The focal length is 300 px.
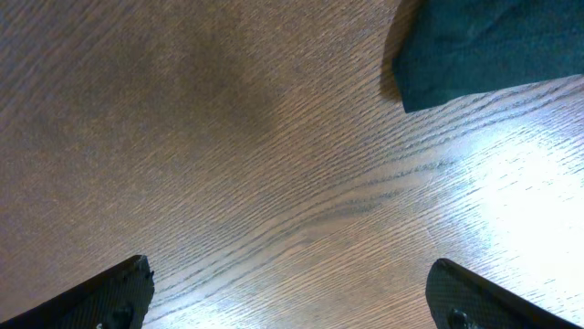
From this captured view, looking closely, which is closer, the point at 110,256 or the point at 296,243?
the point at 296,243

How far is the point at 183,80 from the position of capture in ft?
0.556

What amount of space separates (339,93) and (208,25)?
8.0 centimetres

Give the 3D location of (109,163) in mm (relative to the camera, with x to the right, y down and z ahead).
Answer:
(-117, 0, 192)

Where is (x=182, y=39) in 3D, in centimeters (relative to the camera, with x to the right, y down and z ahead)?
(-5.9, -6.8, 16.2)

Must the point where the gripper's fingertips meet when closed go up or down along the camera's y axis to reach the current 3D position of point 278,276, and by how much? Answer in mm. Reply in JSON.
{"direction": "down", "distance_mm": 43}

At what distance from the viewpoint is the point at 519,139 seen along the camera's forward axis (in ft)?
0.522

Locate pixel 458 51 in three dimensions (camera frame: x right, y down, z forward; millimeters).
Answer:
(82, -54, 142)

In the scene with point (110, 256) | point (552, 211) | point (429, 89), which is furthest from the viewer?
point (110, 256)

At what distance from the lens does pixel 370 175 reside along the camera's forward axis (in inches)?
6.87

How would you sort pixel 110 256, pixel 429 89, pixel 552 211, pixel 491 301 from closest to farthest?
pixel 491 301 → pixel 429 89 → pixel 552 211 → pixel 110 256

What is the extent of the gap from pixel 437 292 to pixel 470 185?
103 mm

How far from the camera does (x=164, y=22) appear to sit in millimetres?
161

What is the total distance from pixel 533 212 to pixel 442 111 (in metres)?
0.083

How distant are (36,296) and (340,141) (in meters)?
0.272

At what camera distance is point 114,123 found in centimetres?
18.3

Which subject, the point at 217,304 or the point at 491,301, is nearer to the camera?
the point at 491,301

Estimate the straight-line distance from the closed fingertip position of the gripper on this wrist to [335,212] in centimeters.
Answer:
9.4

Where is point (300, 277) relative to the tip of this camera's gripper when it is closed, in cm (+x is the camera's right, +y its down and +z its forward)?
(0.8, 4.3, 10.7)

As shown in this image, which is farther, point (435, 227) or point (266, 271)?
point (266, 271)

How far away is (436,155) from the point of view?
16.7 centimetres

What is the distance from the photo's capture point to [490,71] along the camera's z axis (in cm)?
14.6

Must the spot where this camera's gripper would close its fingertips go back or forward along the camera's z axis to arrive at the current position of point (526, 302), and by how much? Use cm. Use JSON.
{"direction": "back", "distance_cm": 3.0}

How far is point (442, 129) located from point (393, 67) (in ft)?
0.144

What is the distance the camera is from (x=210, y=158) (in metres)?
0.183

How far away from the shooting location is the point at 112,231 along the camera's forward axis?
0.684 feet

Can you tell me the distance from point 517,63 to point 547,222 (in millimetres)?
96
